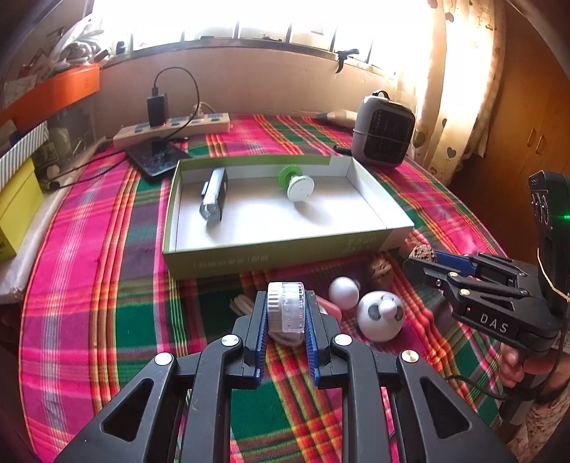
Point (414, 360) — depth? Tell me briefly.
The camera sees point (414, 360) at a depth of 6.0 centimetres.
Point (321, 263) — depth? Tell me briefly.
The camera sees point (321, 263) at a depth of 20.1 centimetres.
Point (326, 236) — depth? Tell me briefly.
The camera sees point (326, 236) at a depth of 17.6 centimetres.
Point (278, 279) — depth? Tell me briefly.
The camera sees point (278, 279) at a depth of 18.4 centimetres.
